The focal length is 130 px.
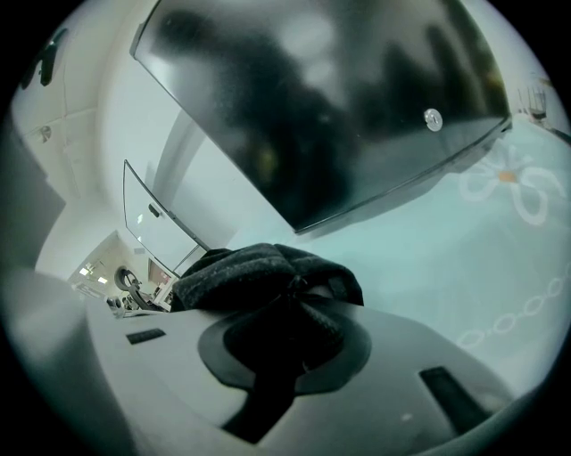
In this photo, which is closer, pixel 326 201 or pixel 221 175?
pixel 326 201

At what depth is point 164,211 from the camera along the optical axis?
0.726 metres

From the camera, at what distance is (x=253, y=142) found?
12.9 cm

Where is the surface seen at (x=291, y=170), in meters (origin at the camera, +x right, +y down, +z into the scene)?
(0.004, -0.061, 0.140)

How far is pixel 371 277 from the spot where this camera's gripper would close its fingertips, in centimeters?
8.6

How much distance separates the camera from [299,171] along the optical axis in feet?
0.456

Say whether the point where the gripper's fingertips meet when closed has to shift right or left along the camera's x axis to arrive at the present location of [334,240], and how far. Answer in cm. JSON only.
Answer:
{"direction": "right", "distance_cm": 7.0}

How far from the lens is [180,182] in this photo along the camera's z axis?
3.002 ft

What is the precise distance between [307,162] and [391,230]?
11.6cm

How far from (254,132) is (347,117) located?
9.1 cm

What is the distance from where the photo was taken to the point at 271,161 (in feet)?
0.457

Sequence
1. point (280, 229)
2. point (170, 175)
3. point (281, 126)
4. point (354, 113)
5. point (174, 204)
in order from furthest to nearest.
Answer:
point (174, 204)
point (170, 175)
point (280, 229)
point (281, 126)
point (354, 113)

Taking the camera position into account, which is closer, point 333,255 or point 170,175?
point 333,255

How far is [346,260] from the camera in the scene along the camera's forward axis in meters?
0.142

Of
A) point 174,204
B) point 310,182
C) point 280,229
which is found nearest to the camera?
point 310,182

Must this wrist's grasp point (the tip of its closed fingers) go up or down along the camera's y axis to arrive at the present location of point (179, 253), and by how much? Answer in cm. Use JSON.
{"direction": "down", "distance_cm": 19.1}

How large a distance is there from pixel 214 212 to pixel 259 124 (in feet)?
3.611

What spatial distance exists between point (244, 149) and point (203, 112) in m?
0.070

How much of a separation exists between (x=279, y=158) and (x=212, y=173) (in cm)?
91.6

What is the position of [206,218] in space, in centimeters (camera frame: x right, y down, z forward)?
(-73.3, -7.0, 111.3)

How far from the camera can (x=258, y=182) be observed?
160 millimetres

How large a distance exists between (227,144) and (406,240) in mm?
219

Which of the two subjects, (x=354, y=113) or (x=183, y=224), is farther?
(x=183, y=224)

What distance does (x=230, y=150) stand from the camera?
141 millimetres

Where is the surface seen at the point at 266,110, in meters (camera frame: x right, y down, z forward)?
(-0.020, -0.111, 0.105)

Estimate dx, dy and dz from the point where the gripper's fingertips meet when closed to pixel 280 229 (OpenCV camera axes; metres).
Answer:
(-0.009, -0.046, 0.210)

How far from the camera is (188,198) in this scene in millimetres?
1005
